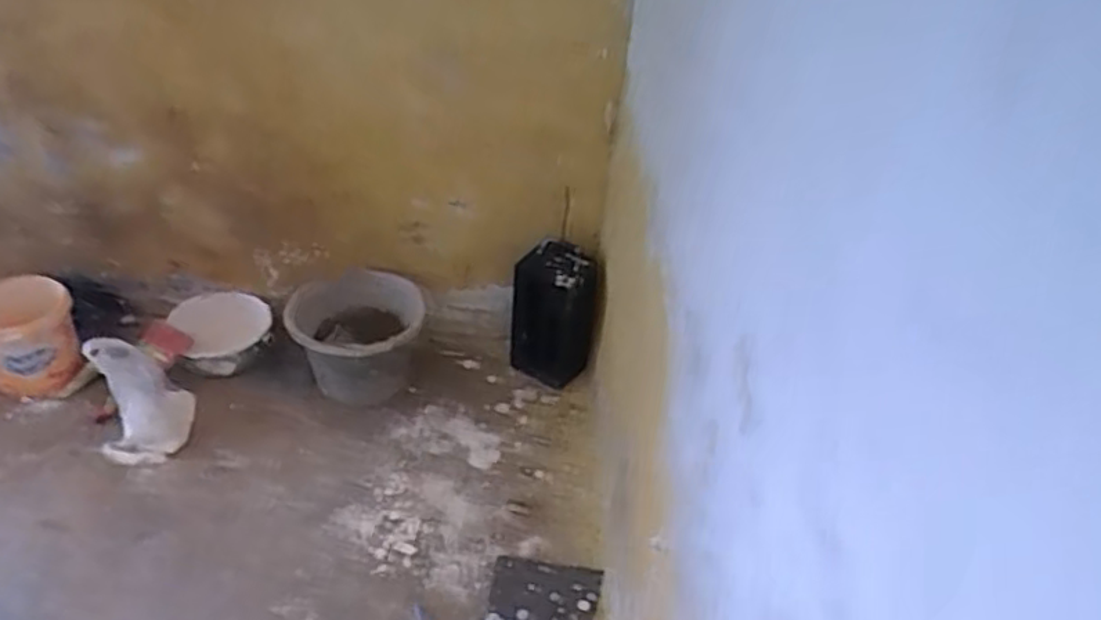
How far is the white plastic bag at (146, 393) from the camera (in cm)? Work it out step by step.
Edge pixels: (126, 341), (126, 465)
Real size ≈ 20.8 cm
Size in pixels = 465 - 341 = 124 px
Focal length ≈ 800 px
Depth = focal length × real size / size in pixels = 800 × 20.8 / 124 = 134.2 cm
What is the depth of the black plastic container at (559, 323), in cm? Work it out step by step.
Edge pixels: (558, 240), (550, 387)
Real size ≈ 28.4 cm
Size in pixels = √((558 - 550)² + (387 - 240)²) = 147 px
Depth = focal length × real size / size in pixels = 800 × 28.4 / 147 = 154.6 cm
